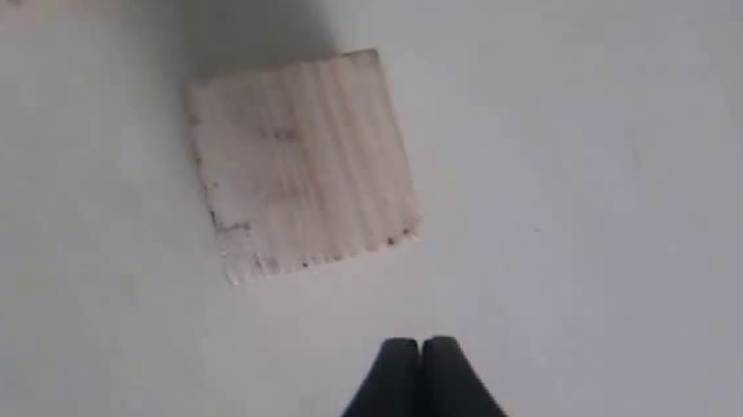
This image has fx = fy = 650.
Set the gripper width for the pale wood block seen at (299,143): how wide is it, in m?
about 0.05 meters
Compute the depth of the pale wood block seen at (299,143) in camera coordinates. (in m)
about 0.15 meters
